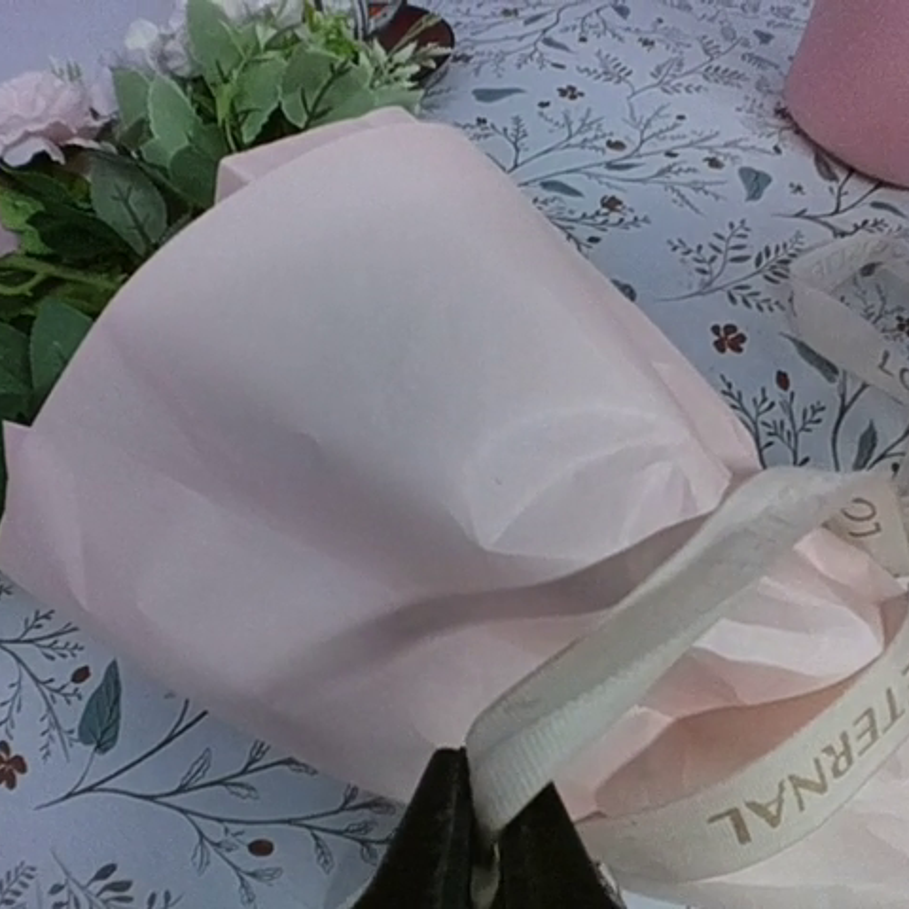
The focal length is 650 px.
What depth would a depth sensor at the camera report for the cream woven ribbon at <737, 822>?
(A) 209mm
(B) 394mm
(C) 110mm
C
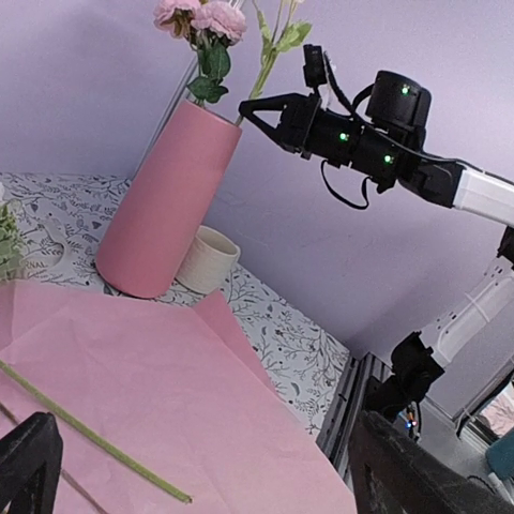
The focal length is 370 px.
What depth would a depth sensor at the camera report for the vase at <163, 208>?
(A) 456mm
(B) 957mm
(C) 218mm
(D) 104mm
A
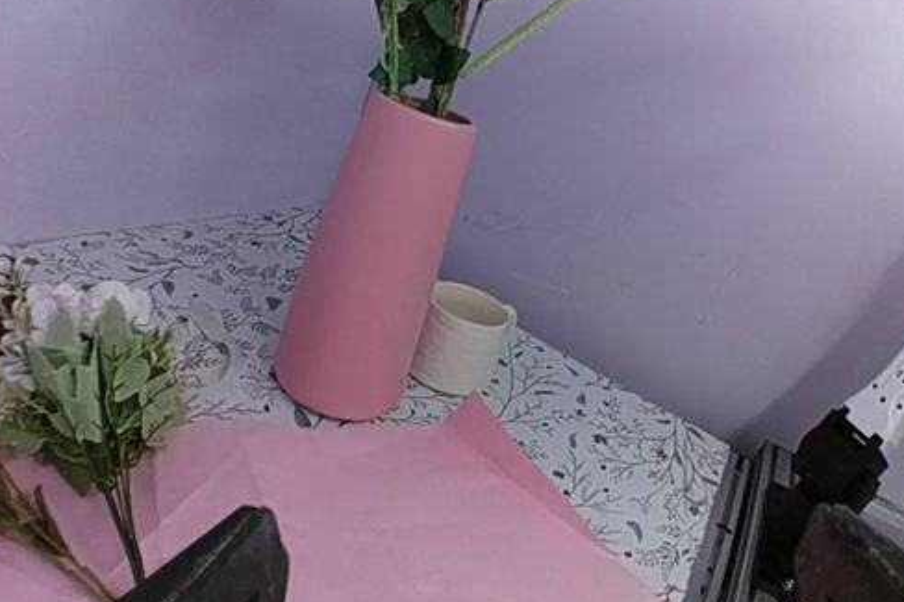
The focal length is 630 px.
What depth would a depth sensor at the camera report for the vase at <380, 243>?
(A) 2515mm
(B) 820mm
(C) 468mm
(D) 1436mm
C
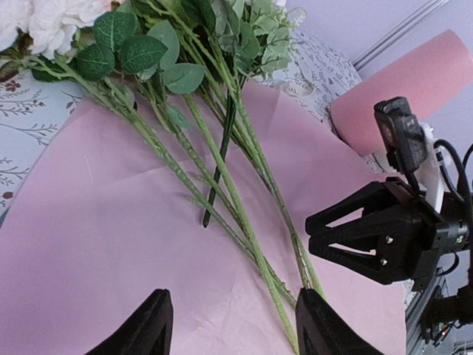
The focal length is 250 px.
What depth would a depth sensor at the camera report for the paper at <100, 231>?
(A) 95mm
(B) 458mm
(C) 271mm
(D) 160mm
D
